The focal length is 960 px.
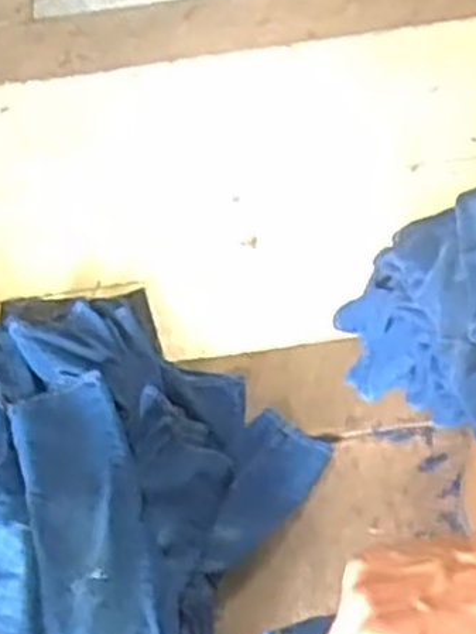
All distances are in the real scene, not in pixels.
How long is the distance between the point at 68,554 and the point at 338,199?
3.461 feet

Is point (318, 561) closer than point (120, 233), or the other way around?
point (318, 561)

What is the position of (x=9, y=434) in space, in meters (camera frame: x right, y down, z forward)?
(-0.374, 0.192, 1.550)

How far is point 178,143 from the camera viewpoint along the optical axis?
6.977ft

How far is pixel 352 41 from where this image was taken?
7.556ft

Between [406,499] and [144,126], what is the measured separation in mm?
1037

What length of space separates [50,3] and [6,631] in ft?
5.718

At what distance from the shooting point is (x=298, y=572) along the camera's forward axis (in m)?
1.518

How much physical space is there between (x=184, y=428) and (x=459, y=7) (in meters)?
1.388

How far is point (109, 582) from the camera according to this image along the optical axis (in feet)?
4.169

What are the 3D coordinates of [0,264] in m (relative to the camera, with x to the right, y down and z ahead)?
(-0.490, -0.107, 1.985)

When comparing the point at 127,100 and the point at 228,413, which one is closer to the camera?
the point at 228,413

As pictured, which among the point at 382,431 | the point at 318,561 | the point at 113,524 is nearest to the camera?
the point at 113,524

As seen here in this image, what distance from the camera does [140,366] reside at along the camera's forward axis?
171.7cm

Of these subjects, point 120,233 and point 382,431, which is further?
point 120,233

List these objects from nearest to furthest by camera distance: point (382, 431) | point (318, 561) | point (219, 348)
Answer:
point (318, 561), point (382, 431), point (219, 348)

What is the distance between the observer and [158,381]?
169.5 centimetres

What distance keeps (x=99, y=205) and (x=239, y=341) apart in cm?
41.9

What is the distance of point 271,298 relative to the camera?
2.013m

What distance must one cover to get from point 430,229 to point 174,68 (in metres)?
1.257

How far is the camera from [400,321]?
1150 millimetres

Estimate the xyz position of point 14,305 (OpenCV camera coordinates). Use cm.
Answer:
(-44.3, -2.2, 190.2)

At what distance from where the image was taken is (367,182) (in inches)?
81.19
